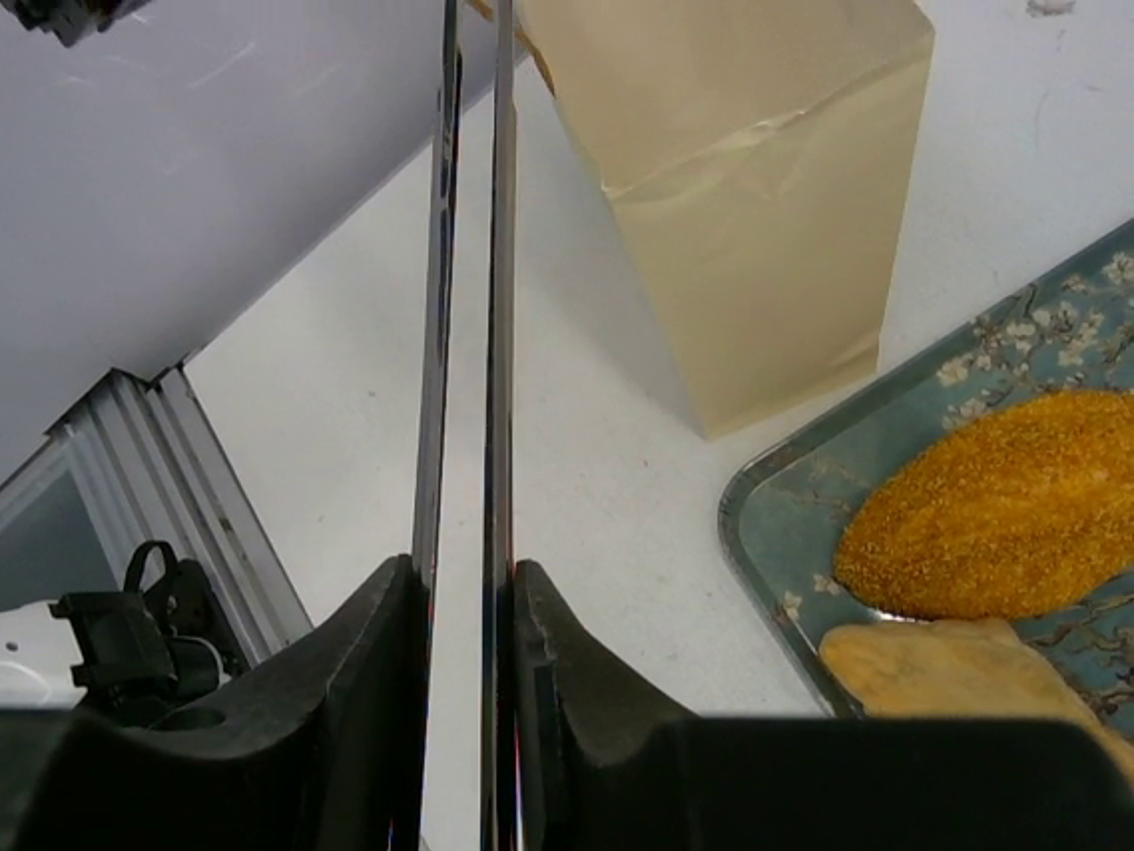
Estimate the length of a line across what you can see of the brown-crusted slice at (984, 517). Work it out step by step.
True span ≈ 10.3 cm
Endpoints: (984, 419), (984, 616)
Span in the image = 616 - 419 = 197 px
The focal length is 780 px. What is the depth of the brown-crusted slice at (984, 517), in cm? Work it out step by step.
Depth = focal length · true span / span in the image = 780 · 10.3 / 197 = 40.8 cm
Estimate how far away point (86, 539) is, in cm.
69.6
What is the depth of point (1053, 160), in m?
0.466
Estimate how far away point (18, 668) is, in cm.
43.4
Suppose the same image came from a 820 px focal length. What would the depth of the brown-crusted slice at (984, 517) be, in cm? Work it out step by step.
Depth = focal length · true span / span in the image = 820 · 10.3 / 197 = 42.9 cm
